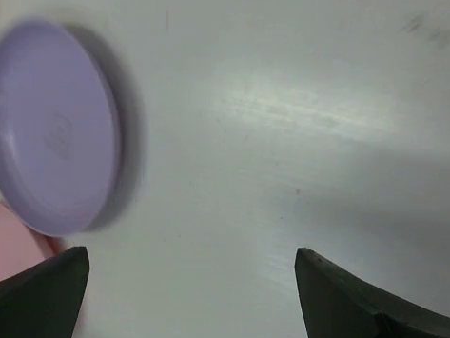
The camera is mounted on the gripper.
1. Lateral offset, tool tip to the lilac plate at 48,118?
It's 15.0 centimeters to the left.
2. What forward advance puts the fingertips level with the lilac plate at 48,118?
22.3 centimeters along the approach axis.
